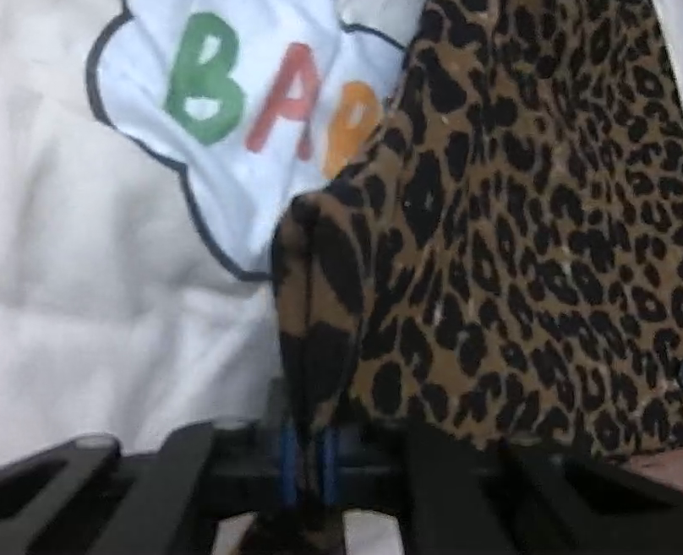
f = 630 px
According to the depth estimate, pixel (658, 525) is 6.7 centimetres from the camera.
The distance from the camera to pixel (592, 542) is 6.5 centimetres.
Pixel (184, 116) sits 16.6 centimetres from the camera.
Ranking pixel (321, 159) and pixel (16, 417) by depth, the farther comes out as pixel (321, 159).
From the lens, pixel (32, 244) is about 14.0 centimetres away.
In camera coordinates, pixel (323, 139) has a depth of 19.5 centimetres.
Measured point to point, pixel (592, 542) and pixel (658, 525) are 1.0 centimetres apart.
